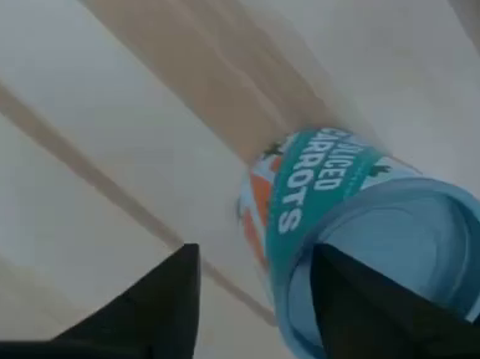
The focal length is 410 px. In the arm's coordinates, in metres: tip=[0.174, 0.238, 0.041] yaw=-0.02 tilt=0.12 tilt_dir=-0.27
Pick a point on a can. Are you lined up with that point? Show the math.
Can: pixel (331, 193)
Spot straight below the gripper: (256, 264)
Error right in the picture: about 0.018 m
Error up in the picture: about 0.020 m
Picture right, in the arm's axes = (cos(yaw), sin(yaw)) = (cos(-0.02), sin(-0.02)) = (1.000, -0.020)
Picture up, in the arm's axes = (-sin(yaw), cos(yaw)) = (0.020, 1.000)
Move = error right * picture right + error up * picture up = 0.018 * (1.000, -0.020) + 0.020 * (0.020, 1.000) = (0.018, 0.020) m
Goal = tip + move = (0.174, 0.238) + (0.018, 0.020) = (0.192, 0.258) m
Distance to move = sqrt(0.018^2 + 0.020^2) = 0.027 m
Lined up (within 0.02 m)? 0.027 >= 0.02, so no
